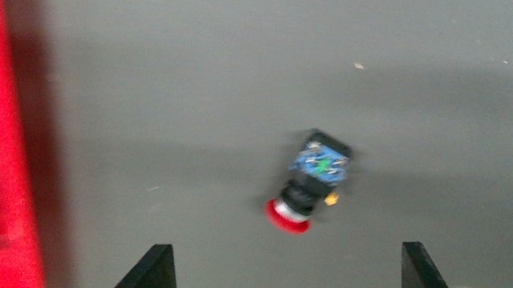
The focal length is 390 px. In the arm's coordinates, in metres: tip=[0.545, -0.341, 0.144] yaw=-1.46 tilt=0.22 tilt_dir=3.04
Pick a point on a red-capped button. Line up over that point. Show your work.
Red-capped button: pixel (309, 178)
Where the gripper would land: (308, 154)
Error right in the image ≈ 0.001 m
Error up in the image ≈ -0.017 m
Image right, in the arm's axes = (cos(yaw), sin(yaw)) = (cos(-1.46), sin(-1.46)) = (0.111, -0.994)
Image up, in the arm's axes = (-sin(yaw), cos(yaw)) = (0.994, 0.111)
Move = error right × image right + error up × image up = 0.001 × (0.111, -0.994) + (-0.017) × (0.994, 0.111) = (-0.017, -0.003) m
Goal = tip + move = (0.545, -0.341) + (-0.017, -0.003) = (0.528, -0.344) m
Length of the move = √((-0.017)² + (-0.003)²) = 0.017 m
Lined up before the move (within 0.02 m)? 0.017 < 0.02, so yes
